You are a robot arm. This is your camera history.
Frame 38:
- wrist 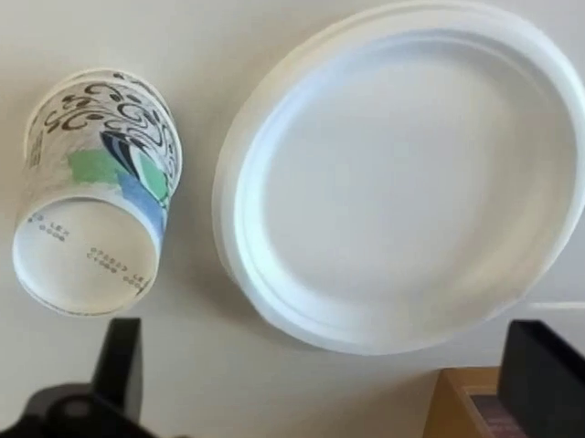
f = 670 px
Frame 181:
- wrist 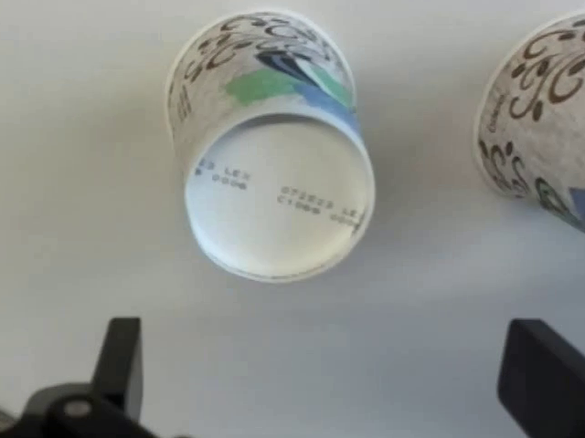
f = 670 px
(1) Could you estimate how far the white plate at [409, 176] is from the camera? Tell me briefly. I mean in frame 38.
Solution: The camera is separated from the white plate at [409, 176] by 40.9 centimeters.
